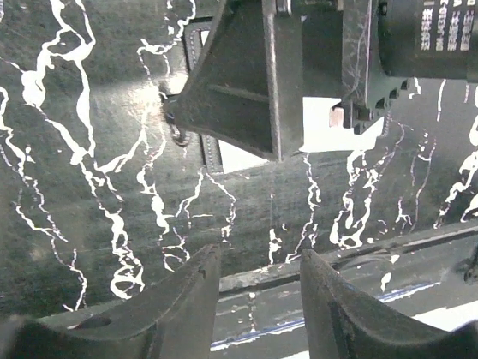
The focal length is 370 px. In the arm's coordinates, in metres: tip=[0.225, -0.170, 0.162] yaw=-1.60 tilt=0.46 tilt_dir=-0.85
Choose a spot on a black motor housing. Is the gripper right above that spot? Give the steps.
Black motor housing: at (456, 26)
Spot straight below the gripper: (190, 131)
Offset right in the picture ≈ 0.072 m
Offset up in the picture ≈ 0.080 m
Picture right, in the arm's axes = (cos(yaw), sin(yaw)) = (cos(-1.60), sin(-1.60)) = (-0.029, -1.000)
Picture up, in the arm's axes = (-sin(yaw), cos(yaw)) = (1.000, -0.029)
Move = offset right × picture right + offset up × picture up = 0.072 × (-0.029, -1.000) + 0.080 × (1.000, -0.029) = (0.078, -0.074) m
Goal = tip + move = (0.225, -0.170) + (0.078, -0.074) = (0.303, -0.244) m
Distance to move = √(0.078² + (-0.074)²) = 0.108 m
Lined up (within 0.02 m)? 0.108 ≥ 0.02, so no
